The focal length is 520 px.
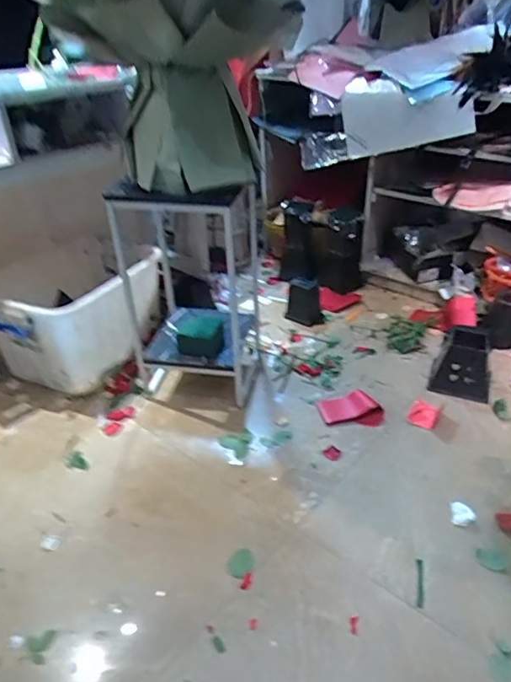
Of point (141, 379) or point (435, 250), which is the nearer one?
point (141, 379)

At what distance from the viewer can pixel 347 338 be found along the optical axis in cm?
189.7

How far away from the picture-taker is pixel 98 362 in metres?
1.775

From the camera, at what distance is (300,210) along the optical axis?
2.224 m

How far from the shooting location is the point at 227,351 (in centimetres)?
150.7

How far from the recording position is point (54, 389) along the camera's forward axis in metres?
1.731

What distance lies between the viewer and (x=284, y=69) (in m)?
2.327

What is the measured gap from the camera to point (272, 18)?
46.25 inches

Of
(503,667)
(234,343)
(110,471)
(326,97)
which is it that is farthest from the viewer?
(326,97)

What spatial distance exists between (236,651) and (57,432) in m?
0.815

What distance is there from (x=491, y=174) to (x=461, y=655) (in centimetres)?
154.7

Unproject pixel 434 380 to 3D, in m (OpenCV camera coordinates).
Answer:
(0.554, 0.123, 1.564)

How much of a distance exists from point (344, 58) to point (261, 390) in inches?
55.18

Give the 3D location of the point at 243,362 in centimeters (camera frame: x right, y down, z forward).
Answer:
(-3.8, 7.1, 171.7)

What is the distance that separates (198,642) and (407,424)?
80.2 cm

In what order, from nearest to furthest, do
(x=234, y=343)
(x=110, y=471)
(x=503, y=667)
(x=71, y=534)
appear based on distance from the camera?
(x=503, y=667), (x=71, y=534), (x=110, y=471), (x=234, y=343)

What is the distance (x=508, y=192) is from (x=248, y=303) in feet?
3.392

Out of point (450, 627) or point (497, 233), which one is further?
point (497, 233)

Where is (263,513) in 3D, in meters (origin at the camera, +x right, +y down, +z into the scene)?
(0.021, 0.411, 1.217)

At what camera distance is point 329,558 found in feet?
3.586

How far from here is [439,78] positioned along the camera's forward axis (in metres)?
1.806

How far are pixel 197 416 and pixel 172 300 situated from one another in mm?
704
